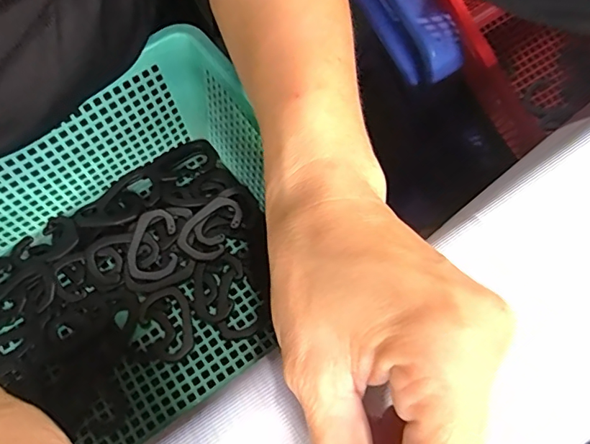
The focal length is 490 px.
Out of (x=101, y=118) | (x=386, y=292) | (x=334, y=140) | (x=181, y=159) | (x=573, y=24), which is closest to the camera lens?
(x=386, y=292)

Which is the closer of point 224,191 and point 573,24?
point 573,24

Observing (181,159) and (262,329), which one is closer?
(262,329)

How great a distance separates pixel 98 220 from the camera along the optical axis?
371 millimetres

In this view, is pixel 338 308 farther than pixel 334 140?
No

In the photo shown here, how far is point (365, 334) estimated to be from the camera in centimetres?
13.3

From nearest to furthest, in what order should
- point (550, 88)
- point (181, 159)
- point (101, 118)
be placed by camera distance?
point (101, 118) → point (181, 159) → point (550, 88)

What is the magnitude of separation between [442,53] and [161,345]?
1.136 feet

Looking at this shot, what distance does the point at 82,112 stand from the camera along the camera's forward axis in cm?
33.0

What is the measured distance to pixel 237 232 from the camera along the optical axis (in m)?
0.375

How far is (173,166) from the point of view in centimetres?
39.5

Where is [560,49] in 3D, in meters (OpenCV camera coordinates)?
(0.280, -0.182, 0.512)

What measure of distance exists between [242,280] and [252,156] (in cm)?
9.1

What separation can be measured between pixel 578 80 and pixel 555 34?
0.203ft

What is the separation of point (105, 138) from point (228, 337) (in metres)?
0.169

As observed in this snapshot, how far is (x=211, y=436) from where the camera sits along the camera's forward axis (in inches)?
7.20

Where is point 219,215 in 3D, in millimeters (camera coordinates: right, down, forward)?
(-58, -5, 374)

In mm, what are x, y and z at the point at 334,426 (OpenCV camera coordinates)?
(12, 60, 142)

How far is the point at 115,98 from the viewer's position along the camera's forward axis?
338 millimetres

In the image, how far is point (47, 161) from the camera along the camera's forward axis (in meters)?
0.337

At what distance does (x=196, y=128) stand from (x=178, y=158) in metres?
0.028

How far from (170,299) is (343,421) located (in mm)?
237

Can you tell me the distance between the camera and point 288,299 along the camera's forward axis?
0.152m
